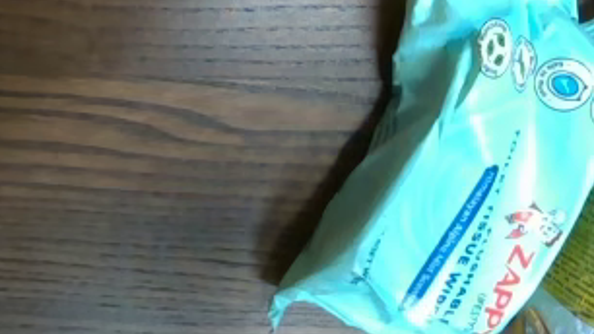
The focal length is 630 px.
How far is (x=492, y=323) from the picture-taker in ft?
0.634

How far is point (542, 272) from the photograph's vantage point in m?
0.189

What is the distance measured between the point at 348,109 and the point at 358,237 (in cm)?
4.2

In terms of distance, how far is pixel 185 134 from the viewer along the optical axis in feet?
0.617

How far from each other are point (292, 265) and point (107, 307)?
0.202ft

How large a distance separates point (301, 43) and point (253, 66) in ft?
0.052

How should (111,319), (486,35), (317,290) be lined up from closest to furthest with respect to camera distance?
(486,35), (317,290), (111,319)

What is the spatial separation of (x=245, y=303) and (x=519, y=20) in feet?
0.390

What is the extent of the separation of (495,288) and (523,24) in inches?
2.96

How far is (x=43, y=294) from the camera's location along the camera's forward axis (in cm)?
19.6

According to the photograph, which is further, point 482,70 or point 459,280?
point 459,280

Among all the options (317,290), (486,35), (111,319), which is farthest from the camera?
(111,319)

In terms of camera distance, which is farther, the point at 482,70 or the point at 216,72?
the point at 216,72

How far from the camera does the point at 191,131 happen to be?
0.188 m

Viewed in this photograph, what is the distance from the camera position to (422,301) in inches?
7.27

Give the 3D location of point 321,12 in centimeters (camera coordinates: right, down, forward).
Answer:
(0.7, -4.5, 18.5)

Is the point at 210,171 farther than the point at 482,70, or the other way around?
the point at 210,171

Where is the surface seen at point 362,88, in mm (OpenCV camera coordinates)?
(19, -24, 193)

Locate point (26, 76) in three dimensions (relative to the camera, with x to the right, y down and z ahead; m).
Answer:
(-0.078, -0.026, 0.175)

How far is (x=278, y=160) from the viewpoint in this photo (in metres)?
0.195

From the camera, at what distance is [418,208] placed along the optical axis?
0.173 m

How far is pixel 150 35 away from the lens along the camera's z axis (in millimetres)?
178
